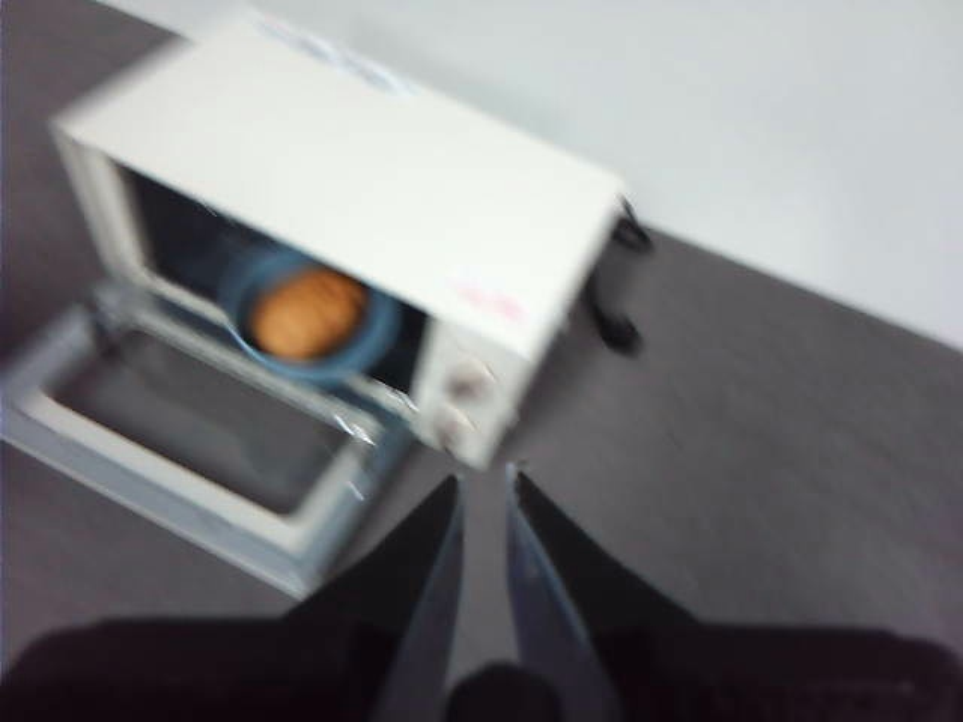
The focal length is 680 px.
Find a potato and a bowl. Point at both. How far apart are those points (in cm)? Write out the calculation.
Potato: pixel (306, 312), depth ≈ 49.4 cm
Bowl: pixel (381, 343), depth ≈ 50.9 cm
Difference across the image ≈ 5.7 cm
Depth difference = 50.9 − 49.4 = 1.5 cm
Total distance = √(difference across the image² + depth difference²) = √(5.7² + 1.5²) = 5.9 cm
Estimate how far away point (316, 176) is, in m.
0.470
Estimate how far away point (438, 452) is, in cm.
60.7
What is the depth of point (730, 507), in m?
0.636
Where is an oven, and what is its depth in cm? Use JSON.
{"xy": [378, 181], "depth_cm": 48.1}
